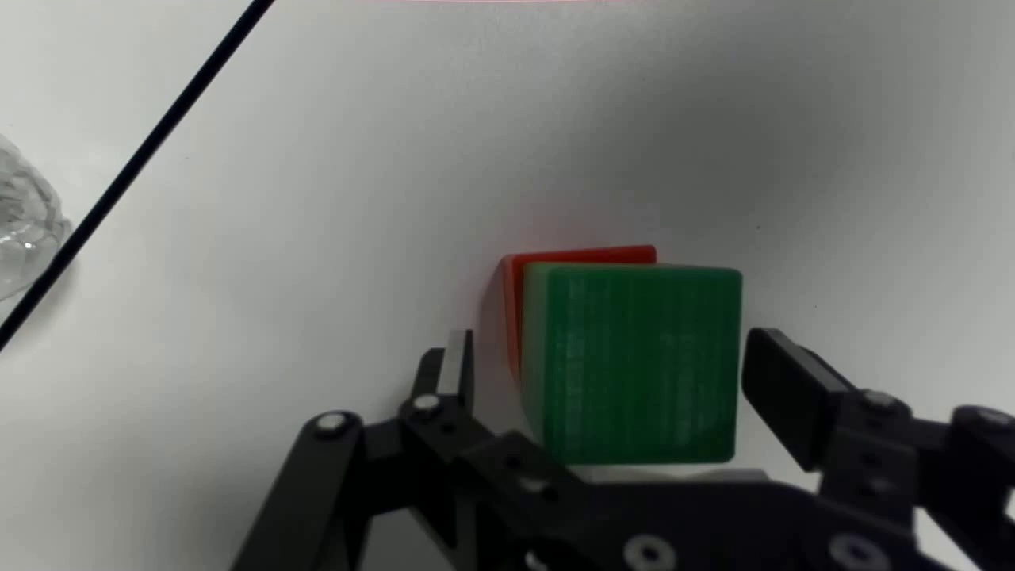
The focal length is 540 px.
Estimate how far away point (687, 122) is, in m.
0.23
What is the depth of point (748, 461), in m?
0.24
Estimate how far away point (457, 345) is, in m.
0.15
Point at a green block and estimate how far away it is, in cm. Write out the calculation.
Position in the image: (629, 326)
Edges: (628, 462), (633, 265)
Size in the image = sqrt((633 - 628)^2 + (462 - 265)^2) = 197 px
Real size ≈ 5.1 cm
Depth = focal length * real size / size in the image = 540 * 5.1 / 197 = 14.0 cm
